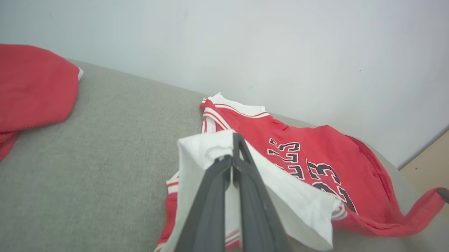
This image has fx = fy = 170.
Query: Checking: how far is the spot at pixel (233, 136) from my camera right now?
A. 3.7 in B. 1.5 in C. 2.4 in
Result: A
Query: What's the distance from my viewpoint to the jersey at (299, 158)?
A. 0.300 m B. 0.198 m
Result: A
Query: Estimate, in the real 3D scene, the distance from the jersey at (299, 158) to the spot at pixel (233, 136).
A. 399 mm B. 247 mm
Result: B
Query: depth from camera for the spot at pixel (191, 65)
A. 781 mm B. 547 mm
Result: B
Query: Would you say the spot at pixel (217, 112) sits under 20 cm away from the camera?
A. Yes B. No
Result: B
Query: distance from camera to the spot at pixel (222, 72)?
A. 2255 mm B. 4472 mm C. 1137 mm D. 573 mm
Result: D
